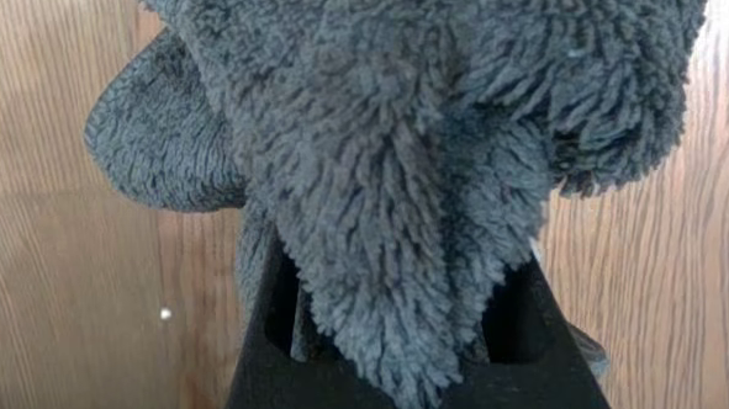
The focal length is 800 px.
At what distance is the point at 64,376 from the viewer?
58.7cm

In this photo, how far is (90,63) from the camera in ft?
1.755

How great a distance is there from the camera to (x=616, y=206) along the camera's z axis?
0.574 meters

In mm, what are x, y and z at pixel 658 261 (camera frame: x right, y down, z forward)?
(209, 39, 589)

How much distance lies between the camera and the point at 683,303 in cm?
59.9

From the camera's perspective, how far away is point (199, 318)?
58.1 centimetres

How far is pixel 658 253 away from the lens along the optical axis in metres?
0.588

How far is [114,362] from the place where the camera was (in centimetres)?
58.6

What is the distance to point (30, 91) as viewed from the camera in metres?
0.537

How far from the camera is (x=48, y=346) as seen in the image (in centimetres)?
58.1

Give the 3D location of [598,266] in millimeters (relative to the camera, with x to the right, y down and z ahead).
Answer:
(166, 43, 586)

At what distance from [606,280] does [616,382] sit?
0.260ft

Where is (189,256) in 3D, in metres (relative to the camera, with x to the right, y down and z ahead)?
(-0.128, 0.036, 0.570)
